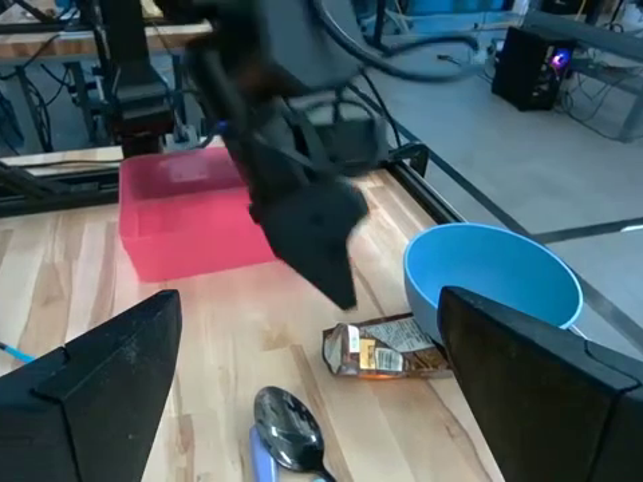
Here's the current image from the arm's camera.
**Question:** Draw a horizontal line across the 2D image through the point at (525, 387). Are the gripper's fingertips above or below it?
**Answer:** above

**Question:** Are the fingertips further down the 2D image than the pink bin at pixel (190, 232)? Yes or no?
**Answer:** yes

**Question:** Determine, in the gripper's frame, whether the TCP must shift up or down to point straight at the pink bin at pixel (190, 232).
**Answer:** down

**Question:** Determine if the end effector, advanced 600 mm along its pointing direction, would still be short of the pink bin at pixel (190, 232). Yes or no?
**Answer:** no

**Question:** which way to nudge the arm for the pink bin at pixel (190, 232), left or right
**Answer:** left

